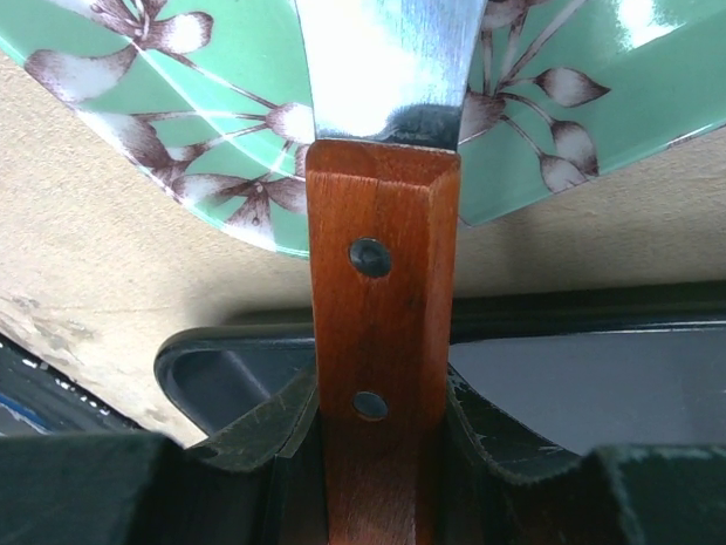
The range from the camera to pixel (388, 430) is 3.7 in.
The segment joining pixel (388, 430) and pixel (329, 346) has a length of 0.8 in.
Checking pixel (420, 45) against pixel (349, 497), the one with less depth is pixel (420, 45).
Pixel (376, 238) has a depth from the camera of 3.0 in.
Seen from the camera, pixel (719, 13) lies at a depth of 3.3 in.
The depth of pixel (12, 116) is 5.8 in.
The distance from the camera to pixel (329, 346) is 3.5 in.
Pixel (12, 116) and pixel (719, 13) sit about 6.8 in from each other.
